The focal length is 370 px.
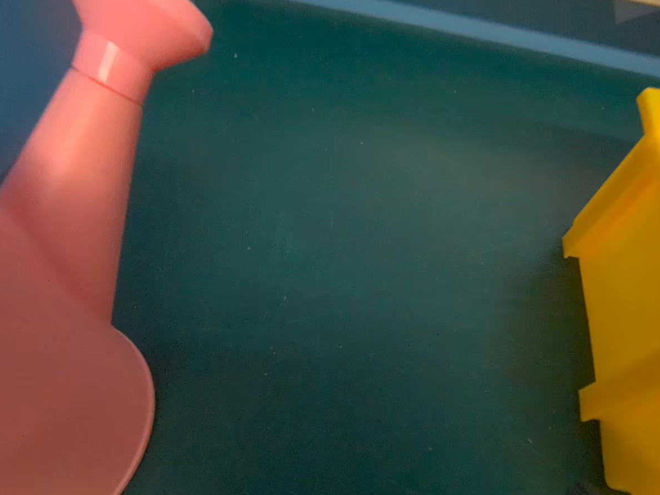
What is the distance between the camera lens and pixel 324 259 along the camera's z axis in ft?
0.696

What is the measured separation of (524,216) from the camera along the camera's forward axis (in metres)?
0.229

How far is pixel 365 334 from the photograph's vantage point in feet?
0.620

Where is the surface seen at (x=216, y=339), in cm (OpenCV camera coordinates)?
(-5.4, 4.3, 18.7)

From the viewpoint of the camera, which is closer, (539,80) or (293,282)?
(293,282)

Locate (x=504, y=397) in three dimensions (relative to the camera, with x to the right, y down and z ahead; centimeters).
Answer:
(8.5, 6.9, 17.1)

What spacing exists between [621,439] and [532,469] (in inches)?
1.53

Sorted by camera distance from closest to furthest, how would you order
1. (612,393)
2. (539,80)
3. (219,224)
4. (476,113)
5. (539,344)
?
(612,393) < (539,344) < (219,224) < (476,113) < (539,80)

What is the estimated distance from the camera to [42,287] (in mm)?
116

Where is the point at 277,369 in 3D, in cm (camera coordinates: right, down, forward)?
(-2.4, 5.5, 18.0)

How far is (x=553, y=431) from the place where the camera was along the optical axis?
162mm

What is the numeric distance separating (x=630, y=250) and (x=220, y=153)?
0.770 ft

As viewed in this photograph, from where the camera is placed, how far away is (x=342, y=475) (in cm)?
15.6

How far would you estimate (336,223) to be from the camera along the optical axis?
0.225 m

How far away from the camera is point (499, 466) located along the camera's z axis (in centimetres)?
15.5

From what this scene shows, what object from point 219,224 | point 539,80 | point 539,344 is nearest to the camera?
point 539,344

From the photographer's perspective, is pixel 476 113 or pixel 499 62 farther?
pixel 499 62

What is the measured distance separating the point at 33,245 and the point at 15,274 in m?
0.016

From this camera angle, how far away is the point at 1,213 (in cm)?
11.6

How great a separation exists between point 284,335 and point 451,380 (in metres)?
0.085

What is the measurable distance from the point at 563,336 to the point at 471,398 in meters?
0.063

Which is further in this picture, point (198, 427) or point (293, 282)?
point (293, 282)

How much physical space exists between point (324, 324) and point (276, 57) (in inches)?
8.42
